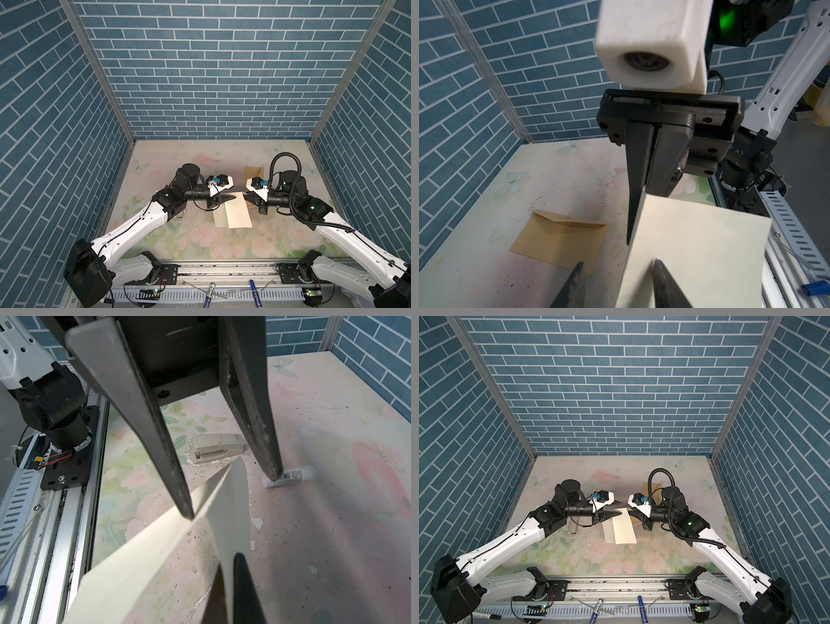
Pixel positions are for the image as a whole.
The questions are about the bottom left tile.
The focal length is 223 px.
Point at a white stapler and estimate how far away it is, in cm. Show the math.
Position in the image: (216, 449)
Opposite edges: (214, 433), (220, 459)
Span in the image = √((220 - 214)² + (459 - 433)²) = 27 px
Physical span ≈ 5.0 cm
Distance = focal length × physical span / span in the image = 223 × 5.0 / 27 = 41.3 cm
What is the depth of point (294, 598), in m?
0.302
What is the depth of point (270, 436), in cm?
9.4
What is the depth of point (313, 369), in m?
0.695
